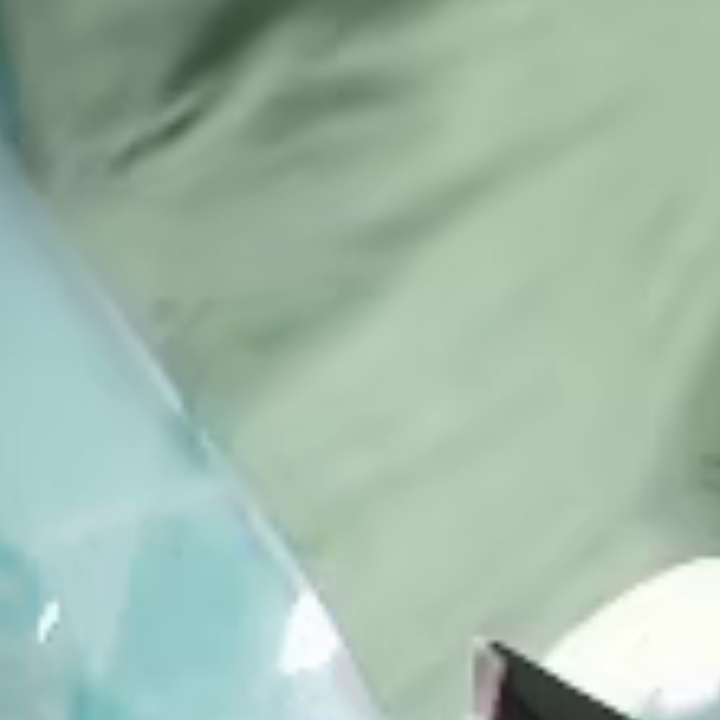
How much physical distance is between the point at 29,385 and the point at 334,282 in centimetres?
5.5

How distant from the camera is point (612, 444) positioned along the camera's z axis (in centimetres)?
34.3

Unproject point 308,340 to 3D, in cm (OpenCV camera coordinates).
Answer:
(-0.9, -0.3, 27.2)

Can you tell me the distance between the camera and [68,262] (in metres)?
0.234

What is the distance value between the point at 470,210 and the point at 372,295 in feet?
0.071

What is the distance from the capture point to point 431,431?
30.8 centimetres

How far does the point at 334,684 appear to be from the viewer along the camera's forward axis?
1.150 ft

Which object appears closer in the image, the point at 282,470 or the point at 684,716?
the point at 282,470

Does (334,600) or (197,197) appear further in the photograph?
(334,600)

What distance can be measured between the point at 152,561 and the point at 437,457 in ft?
0.204

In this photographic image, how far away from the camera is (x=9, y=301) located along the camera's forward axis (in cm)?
23.3

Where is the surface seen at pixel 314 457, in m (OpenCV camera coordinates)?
(-0.009, 0.018, 0.294)

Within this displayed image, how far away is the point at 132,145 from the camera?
0.226 metres

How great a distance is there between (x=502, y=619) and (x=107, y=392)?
0.482 feet

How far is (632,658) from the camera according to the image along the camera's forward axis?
1.361 feet

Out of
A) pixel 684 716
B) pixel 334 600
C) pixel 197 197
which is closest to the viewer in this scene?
pixel 197 197

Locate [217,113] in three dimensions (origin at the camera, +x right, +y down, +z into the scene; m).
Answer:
(-0.021, -0.036, 0.228)

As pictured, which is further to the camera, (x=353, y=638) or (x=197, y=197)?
(x=353, y=638)

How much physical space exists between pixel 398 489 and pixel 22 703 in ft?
0.282

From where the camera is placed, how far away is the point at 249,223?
0.247 m

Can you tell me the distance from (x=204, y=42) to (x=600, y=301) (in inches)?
4.51

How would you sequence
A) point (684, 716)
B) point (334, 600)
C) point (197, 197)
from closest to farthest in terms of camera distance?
point (197, 197)
point (334, 600)
point (684, 716)

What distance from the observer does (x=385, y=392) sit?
29.2 centimetres
